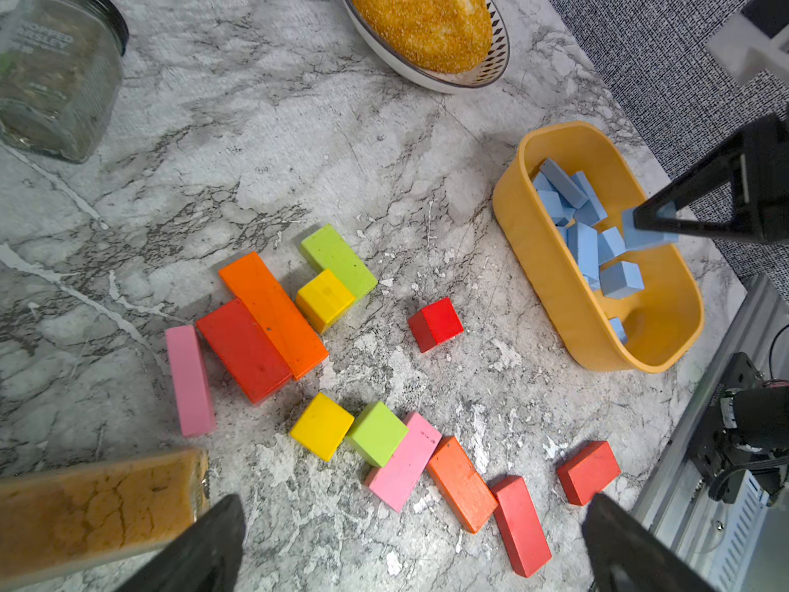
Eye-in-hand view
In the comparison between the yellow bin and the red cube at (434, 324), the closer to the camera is the red cube.
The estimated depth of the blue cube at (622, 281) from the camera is 15 inches.
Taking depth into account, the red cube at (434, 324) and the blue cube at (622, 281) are 9 inches apart.
